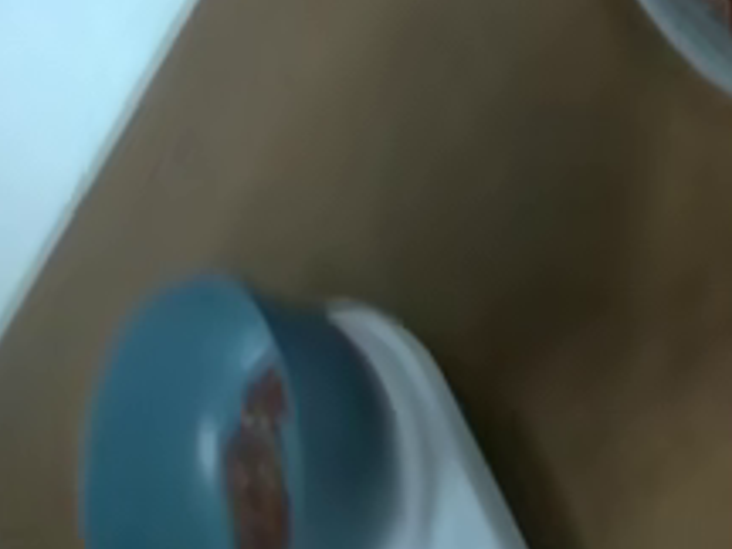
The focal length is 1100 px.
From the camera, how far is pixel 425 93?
0.52 meters

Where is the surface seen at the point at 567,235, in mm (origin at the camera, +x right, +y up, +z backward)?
(83, 16, -446)

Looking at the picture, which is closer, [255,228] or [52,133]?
[255,228]

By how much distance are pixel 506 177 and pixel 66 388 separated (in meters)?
0.44

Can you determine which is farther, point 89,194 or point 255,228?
point 89,194

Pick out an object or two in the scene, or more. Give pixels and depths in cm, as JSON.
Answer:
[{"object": "bowl", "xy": [211, 479], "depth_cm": 54.7}]

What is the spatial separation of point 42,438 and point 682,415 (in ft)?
1.82

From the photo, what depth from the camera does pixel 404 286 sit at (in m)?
0.53

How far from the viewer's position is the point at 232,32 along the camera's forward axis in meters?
0.67

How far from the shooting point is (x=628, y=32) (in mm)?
426

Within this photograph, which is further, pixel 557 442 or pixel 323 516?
pixel 557 442

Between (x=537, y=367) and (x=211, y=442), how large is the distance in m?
0.17

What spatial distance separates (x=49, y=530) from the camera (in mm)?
806

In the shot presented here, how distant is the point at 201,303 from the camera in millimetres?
493

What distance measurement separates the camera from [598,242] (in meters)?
0.43

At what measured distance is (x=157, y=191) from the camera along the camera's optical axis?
72.4cm

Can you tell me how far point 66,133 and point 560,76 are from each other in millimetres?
418

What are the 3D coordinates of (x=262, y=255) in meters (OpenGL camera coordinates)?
(-0.055, 0.012, -0.622)
